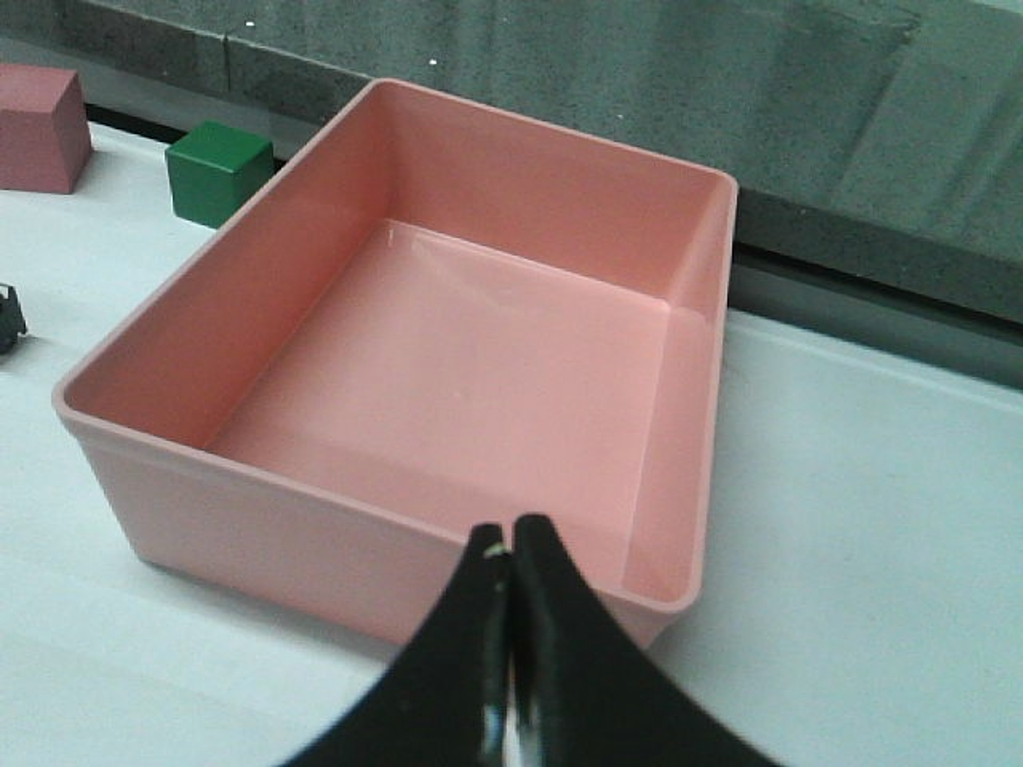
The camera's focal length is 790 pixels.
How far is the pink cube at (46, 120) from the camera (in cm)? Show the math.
Physical size ≈ 7.9 cm
Edge pixels: (46, 67), (46, 190)
Size in the image = 190 − 67 = 123 px
Distance from the camera = focal length × physical size / size in the image = 790 × 7.9 / 123 = 50.7 cm
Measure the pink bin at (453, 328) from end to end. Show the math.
Physical size ≈ 23.7 cm
Edge pixels: (156, 293), (710, 449)
Size in the image = √((710 − 156)² + (449 − 293)²) = 576 px
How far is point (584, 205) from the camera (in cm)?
52.2
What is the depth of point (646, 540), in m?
0.362
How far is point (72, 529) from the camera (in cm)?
35.4
